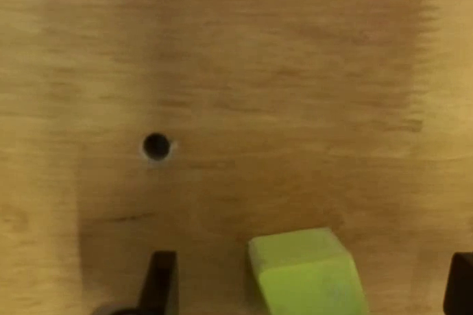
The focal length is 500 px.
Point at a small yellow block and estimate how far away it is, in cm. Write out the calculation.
Pixel: (304, 270)
Edges: (266, 302), (357, 273)
Apparent span = √((357 - 266)² + (302 - 273)²) = 96 px
True span ≈ 2.9 cm
Depth = focal length × true span / apparent span = 500 × 2.9 / 96 = 15.1 cm
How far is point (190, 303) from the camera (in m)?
0.183
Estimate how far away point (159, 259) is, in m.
0.148
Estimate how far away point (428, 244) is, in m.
0.180
